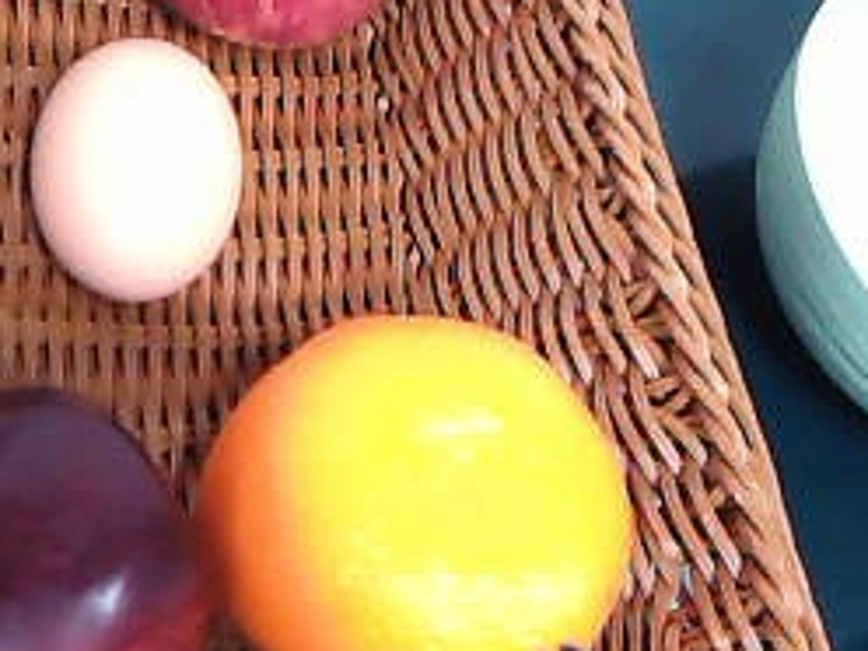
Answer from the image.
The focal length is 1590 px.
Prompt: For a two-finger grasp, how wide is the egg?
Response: Edge to edge, the egg spans 4.1 cm.

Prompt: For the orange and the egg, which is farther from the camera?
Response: Looking at the orange and the egg, the one further back is the egg.

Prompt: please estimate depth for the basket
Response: Along the camera's viewing axis, the basket is 36.0 cm out.

